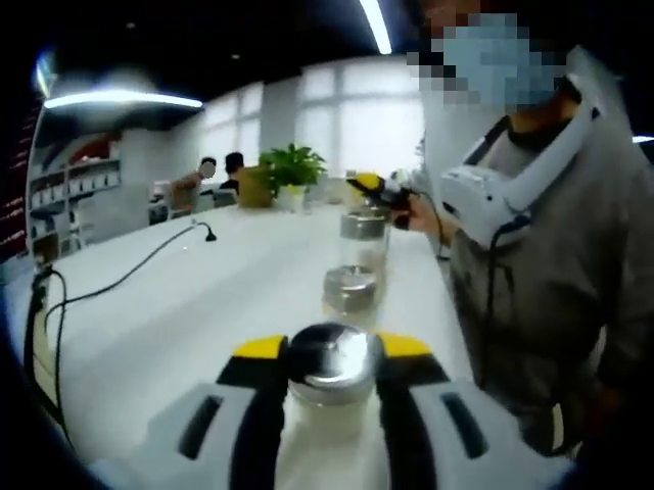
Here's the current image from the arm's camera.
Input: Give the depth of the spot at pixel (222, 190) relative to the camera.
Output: 186.4 cm
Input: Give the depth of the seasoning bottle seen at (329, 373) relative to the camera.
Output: 8.3 cm
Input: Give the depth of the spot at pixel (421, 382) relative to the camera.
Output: 6.4 cm
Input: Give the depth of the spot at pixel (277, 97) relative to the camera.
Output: 267.0 cm
